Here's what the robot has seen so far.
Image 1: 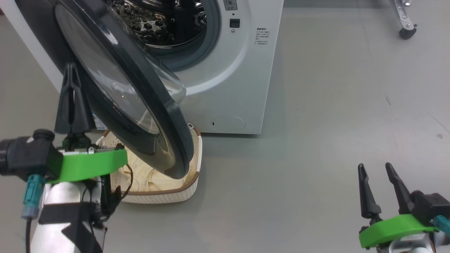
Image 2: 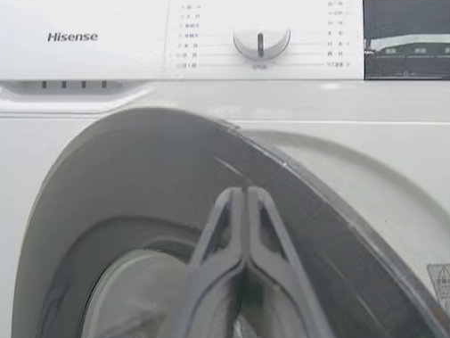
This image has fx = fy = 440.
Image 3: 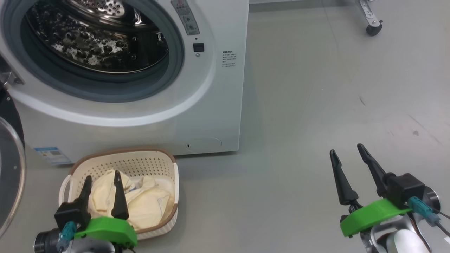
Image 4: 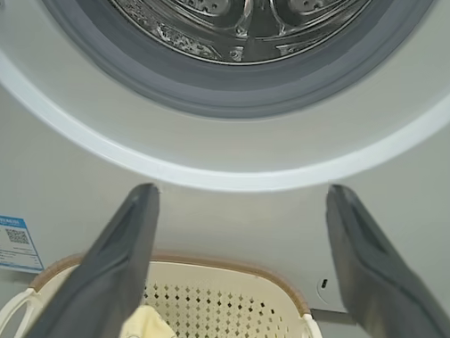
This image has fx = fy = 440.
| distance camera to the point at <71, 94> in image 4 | 16.1 inches |
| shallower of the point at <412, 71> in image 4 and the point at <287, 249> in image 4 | the point at <412, 71> in image 4 |
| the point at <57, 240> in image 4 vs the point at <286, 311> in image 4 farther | the point at <57, 240> in image 4 |
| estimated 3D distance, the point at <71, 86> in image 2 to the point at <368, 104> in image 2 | 11.1 inches |
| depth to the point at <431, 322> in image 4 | 2.7 inches |
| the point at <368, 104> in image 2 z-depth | 14.9 inches |
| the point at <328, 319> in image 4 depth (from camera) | 22.8 inches |
